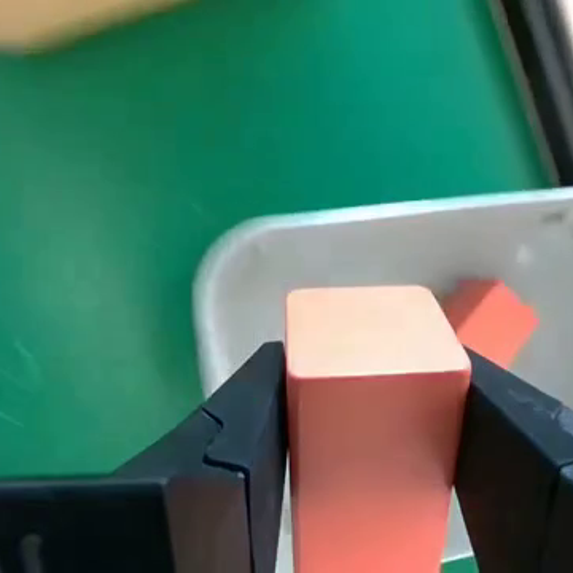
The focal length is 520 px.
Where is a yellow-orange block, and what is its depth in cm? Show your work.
Location: (378, 357)
Endpoints: (290, 429), (459, 429)
Size in the image = 459 - 290 = 169 px
Real size ≈ 2.8 cm
Depth = focal length · real size / size in the image = 520 · 2.8 / 169 = 8.6 cm
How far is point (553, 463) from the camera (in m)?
0.063
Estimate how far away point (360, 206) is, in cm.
24.5
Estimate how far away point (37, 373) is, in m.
0.220
